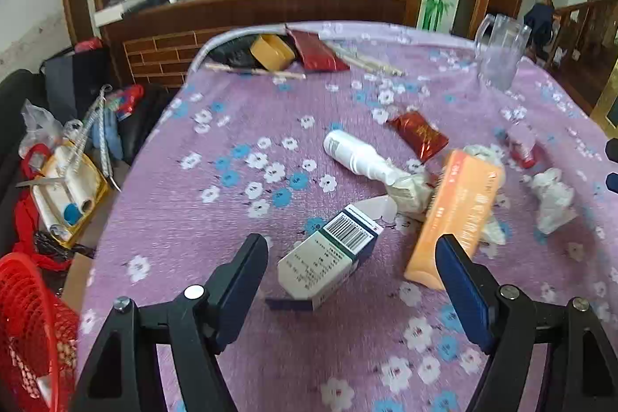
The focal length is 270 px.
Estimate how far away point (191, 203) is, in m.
0.231
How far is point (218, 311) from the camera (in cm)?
6.4
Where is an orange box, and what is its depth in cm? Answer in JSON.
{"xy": [456, 217], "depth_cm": 18.7}
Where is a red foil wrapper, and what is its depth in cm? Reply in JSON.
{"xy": [421, 136], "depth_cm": 30.5}
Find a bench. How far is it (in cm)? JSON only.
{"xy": [209, 182], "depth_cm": 25.1}
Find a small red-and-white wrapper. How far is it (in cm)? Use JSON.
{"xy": [524, 144], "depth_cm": 31.5}
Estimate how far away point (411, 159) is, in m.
0.307
